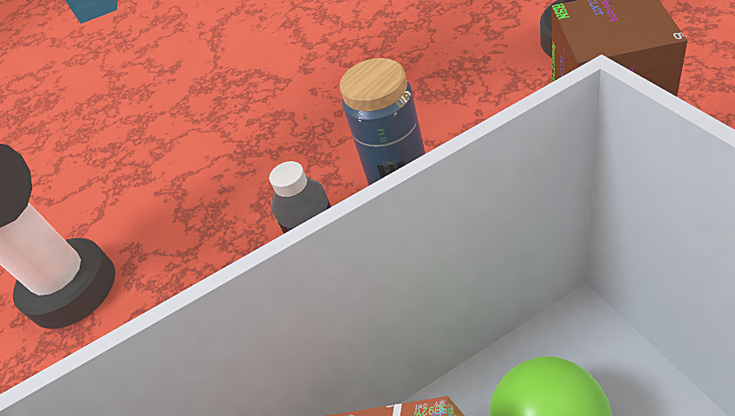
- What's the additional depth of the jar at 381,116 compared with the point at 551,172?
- 12.2 centimeters.
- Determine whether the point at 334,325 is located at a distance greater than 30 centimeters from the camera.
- Yep.
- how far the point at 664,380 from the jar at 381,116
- 29.2 centimeters.
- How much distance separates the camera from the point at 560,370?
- 38.0 centimeters.
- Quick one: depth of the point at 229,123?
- 76.5 centimeters.
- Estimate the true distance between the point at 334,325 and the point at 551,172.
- 16.5 centimeters.
